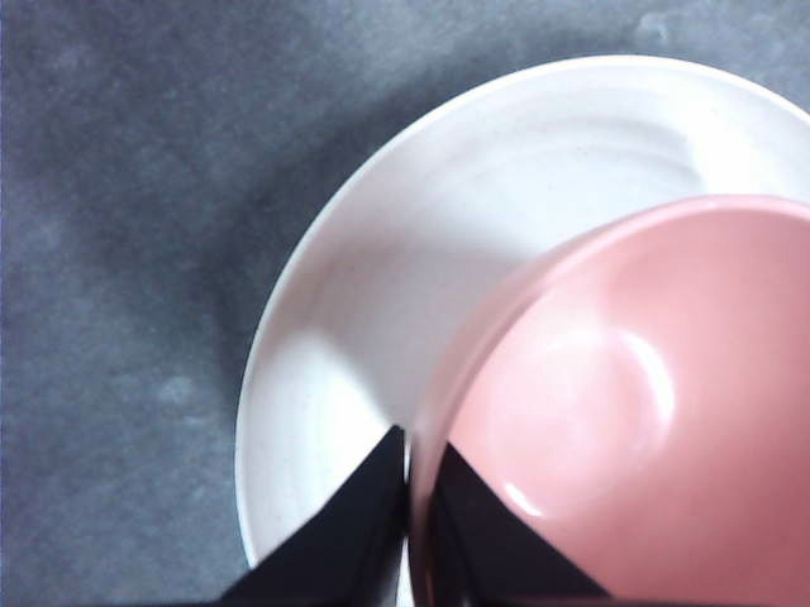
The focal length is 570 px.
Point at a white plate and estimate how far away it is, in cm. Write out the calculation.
Position in the image: (561, 148)
Endpoints: (239, 405), (739, 78)
Apparent span = sqrt((739 - 239)^2 + (405 - 78)^2) = 597 px
Real span: about 15.3 cm
Distance from the camera = focal length * real span / apparent span = 570 * 15.3 / 597 = 14.6 cm
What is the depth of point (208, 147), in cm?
15.6
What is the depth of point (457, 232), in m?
0.161
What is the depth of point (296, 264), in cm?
14.1
